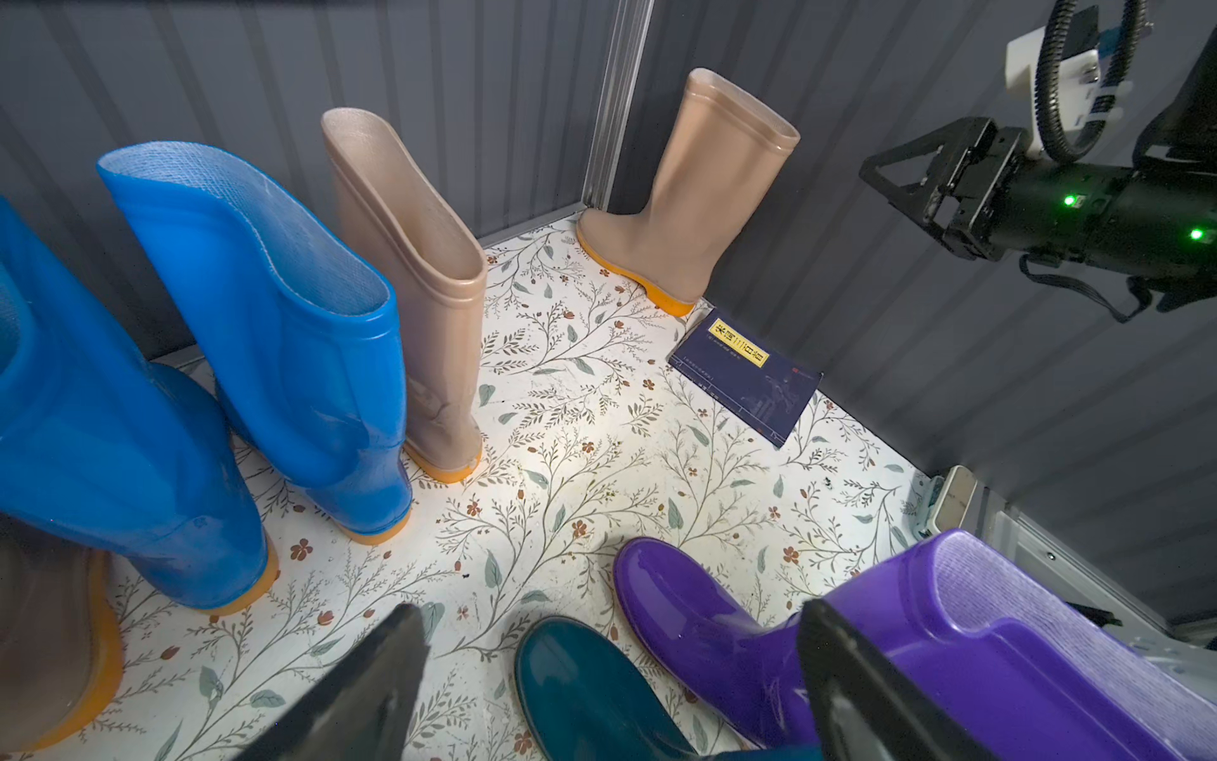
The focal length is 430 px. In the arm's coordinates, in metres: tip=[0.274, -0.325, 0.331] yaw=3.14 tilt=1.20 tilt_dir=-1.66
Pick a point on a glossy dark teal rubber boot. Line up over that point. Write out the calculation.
Glossy dark teal rubber boot: pixel (593, 709)
Going straight down, the gripper lands at: (515, 734)
Gap right in the image: about 0.048 m
Gap up in the image: about 0.010 m
Image right, in the arm's axes = (cos(yaw), sin(yaw)) = (cos(3.14), sin(3.14)) = (-1.000, 0.002)
Image up, in the arm's axes = (-sin(yaw), cos(yaw)) = (-0.002, -1.000)
Move = gap right * image right + gap up * image up = 0.048 * (-1.000, 0.002) + 0.010 * (-0.002, -1.000) = (-0.048, -0.010) m
Target = tip + move = (0.274, -0.325) + (-0.048, -0.010) = (0.226, -0.335) m
Distance to move = sqrt((-0.048)^2 + (-0.010)^2) = 0.049 m
Already lined up (within 0.02 m)? 0.049 >= 0.02, so no
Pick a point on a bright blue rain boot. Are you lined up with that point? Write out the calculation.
Bright blue rain boot: pixel (289, 310)
Going straight down, the gripper lands at: (515, 734)
Gap right in the image: about -0.134 m
Gap up in the image: about 0.122 m
Image right, in the arm's axes = (cos(yaw), sin(yaw)) = (cos(3.14), sin(3.14)) = (-1.000, 0.002)
Image up, in the arm's axes = (-sin(yaw), cos(yaw)) = (-0.002, -1.000)
Move = gap right * image right + gap up * image up = -0.134 * (-1.000, 0.002) + 0.122 * (-0.002, -1.000) = (0.134, -0.122) m
Target = tip + move = (0.274, -0.325) + (0.134, -0.122) = (0.408, -0.447) m
Distance to move = sqrt(0.134^2 + (-0.122)^2) = 0.181 m
Lined up (within 0.02 m)? 0.181 >= 0.02, so no
